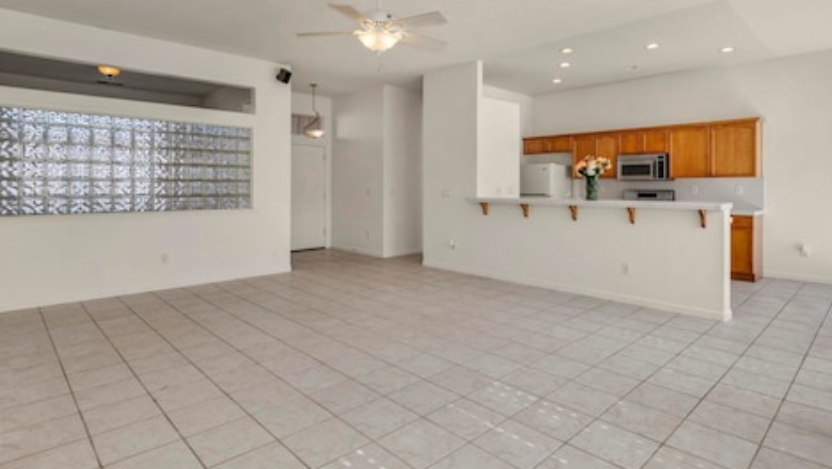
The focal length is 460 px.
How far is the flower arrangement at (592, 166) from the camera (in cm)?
512.9
